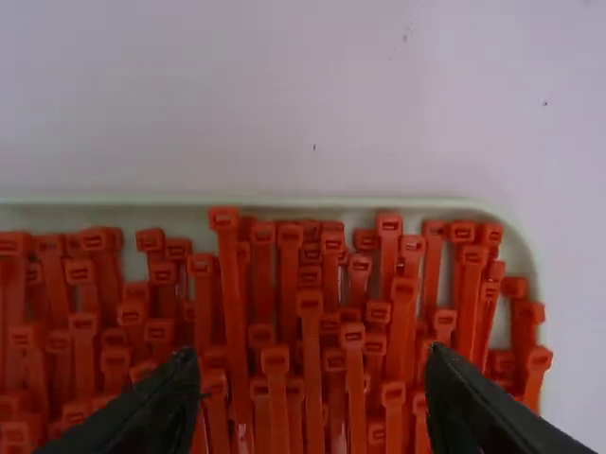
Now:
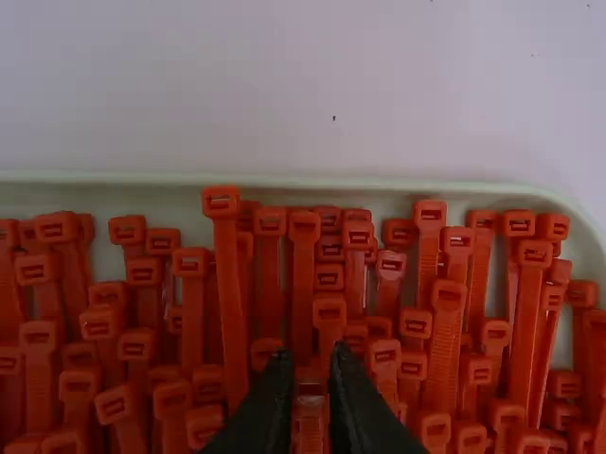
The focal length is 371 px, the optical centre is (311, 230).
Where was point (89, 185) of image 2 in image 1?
[120, 205]
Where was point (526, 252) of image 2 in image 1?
[467, 254]
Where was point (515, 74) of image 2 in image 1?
[464, 108]
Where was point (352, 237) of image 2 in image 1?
[328, 245]
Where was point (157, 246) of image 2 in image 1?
[174, 253]
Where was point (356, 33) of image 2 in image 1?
[332, 77]
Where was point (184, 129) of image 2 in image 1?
[193, 158]
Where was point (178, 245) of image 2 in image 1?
[190, 252]
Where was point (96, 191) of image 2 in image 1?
[125, 210]
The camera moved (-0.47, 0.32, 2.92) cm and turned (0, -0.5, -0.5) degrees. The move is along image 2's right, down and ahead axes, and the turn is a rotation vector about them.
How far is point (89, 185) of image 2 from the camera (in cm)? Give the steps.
In image 1: (120, 205)
Lens distortion: small
Without the rotation = (120, 205) rotated by (0, 0.5, 0.5) degrees = (124, 203)
Disparity in x = 124 - 89 = 35 px
Pixels from centre = 124 - 311 = -187 px
Depth = (focal length * move right - pixels from centre * move ahead) / disparity = (371 * (-0.47) - (-187) * 2.92) / 35 = (-174.37 - (-546.04)) / 35 = 371.67 / 35 = 10.6 cm
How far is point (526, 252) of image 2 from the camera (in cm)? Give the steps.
In image 1: (467, 254)
Lens distortion: small
Without the rotation = (467, 254) rotated by (0, 0.5, 0.5) degrees = (471, 255)
Disparity in x = 471 - 526 = -55 px
Pixels from centre = 471 - 311 = 160 px
Depth = (focal length * move right - pixels from centre * move ahead) / disparity = (371 * (-0.47) - 160 * 2.92) / (-55) = (-174.37 - 467.2) / (-55) = -641.57 / (-55) = 11.7 cm
